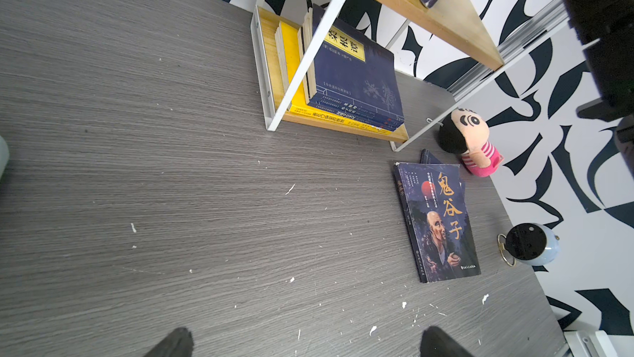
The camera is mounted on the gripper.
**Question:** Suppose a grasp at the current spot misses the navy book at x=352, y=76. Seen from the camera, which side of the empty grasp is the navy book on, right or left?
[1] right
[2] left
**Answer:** 1

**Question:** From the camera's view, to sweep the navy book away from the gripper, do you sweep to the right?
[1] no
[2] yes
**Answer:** 2

